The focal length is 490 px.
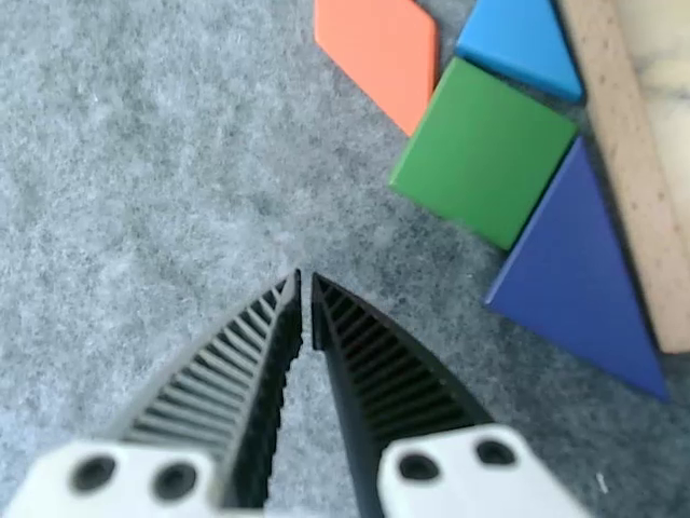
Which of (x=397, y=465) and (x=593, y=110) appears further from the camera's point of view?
(x=593, y=110)

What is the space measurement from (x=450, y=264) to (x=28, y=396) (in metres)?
0.142

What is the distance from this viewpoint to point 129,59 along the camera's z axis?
15.8 centimetres

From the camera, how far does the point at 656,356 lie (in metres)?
0.129

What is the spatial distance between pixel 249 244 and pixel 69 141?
7.0 cm

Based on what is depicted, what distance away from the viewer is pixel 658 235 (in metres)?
0.126

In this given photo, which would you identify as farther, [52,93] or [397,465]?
[52,93]

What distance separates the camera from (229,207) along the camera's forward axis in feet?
0.500

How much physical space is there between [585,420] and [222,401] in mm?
101

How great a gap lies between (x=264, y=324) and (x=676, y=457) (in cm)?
11.5

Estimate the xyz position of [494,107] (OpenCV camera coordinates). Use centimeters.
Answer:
(4.4, -4.1, 13.5)

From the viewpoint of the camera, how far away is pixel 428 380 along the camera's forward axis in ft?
0.314

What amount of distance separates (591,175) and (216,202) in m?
0.108

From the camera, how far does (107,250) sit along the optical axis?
158 millimetres

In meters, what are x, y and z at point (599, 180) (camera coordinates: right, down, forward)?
(0.072, -0.021, 0.135)

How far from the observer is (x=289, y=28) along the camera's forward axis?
15.1cm

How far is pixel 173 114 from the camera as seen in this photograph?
0.155 m

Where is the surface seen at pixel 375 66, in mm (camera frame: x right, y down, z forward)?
(12, -56, 144)

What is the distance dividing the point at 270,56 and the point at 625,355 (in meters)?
0.132

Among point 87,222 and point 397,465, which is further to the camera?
point 87,222

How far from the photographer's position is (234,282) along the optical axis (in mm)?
152
